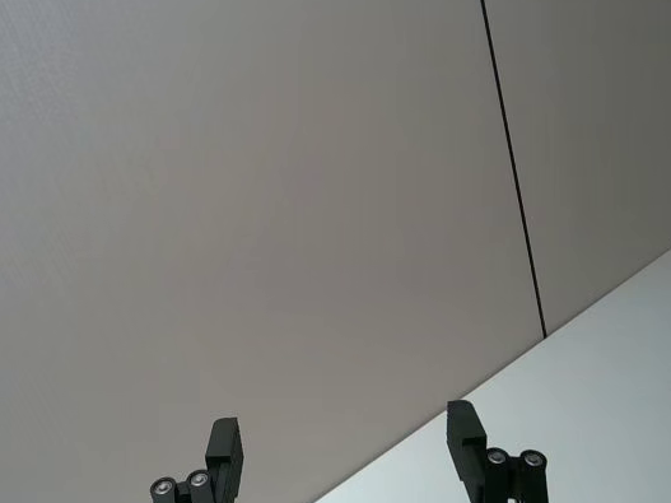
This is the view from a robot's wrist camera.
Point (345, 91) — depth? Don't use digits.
Three hundred fifty-four millimetres.
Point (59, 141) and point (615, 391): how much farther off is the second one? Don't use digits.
One hundred fifty-two millimetres.
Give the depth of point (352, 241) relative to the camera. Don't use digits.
Three hundred sixty-nine millimetres.
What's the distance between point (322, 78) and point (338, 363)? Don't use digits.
Two hundred four millimetres.
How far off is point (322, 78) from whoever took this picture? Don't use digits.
Three hundred forty-three millimetres.
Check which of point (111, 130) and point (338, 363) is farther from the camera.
Point (338, 363).
